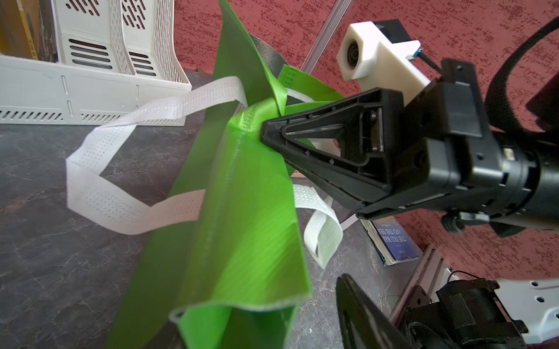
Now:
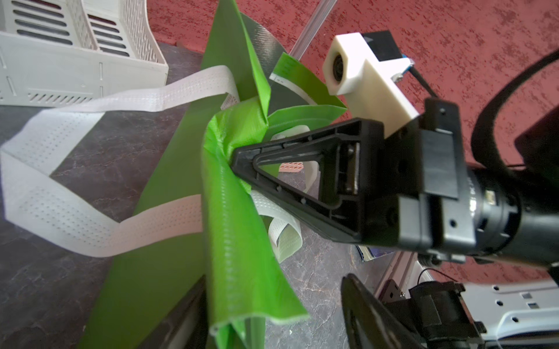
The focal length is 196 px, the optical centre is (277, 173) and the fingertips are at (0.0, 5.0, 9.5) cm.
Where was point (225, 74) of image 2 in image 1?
[235, 83]
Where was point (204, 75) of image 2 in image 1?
[217, 84]
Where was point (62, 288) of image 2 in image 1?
[104, 273]
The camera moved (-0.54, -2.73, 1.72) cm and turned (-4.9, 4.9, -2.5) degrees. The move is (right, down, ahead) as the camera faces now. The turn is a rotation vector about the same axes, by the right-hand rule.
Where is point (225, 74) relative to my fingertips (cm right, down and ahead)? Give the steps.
In image 1: (235, 83)
Lens distortion: small, but non-square pixels can throw off triangulation
Depth ≈ 14.8 cm
Right of the camera ≈ -3.9 cm
Down from the camera ≈ -7.0 cm
Offset = (right, down, depth) - fingertips = (-3.9, -7.0, 14.8) - (0.0, 5.0, 9.5) = (-3.9, -12.0, 5.3) cm
Would closing now pinch that exact spot? no
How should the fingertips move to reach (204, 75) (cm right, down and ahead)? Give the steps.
In image 1: (217, 84)
Lens distortion: small, but non-square pixels can throw off triangulation
Depth ≈ 14.8 cm
Right of the camera ≈ -5.5 cm
Down from the camera ≈ -6.9 cm
Offset = (right, down, depth) - fingertips = (-5.5, -6.9, 14.8) - (0.0, 5.0, 9.5) = (-5.5, -11.9, 5.3) cm
Would closing now pinch that exact spot? no
